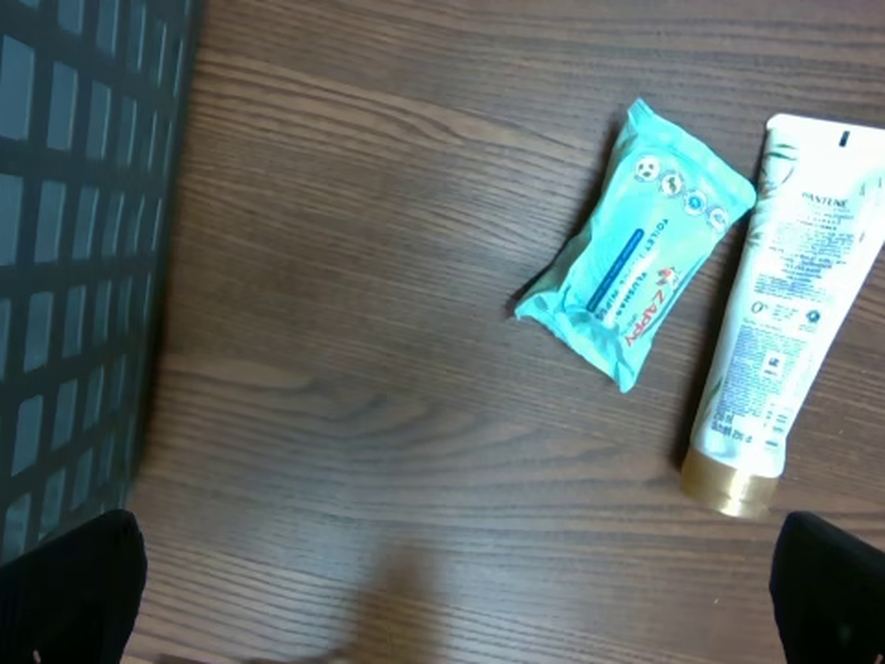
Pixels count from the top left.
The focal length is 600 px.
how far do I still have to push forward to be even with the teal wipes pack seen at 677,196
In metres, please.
Approx. 0.233m.
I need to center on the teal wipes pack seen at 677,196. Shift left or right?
Right.
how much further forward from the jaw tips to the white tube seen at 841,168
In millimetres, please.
Approx. 253mm.
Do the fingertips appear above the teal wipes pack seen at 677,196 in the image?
No.
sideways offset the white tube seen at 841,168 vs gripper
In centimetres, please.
21.0cm to the right.
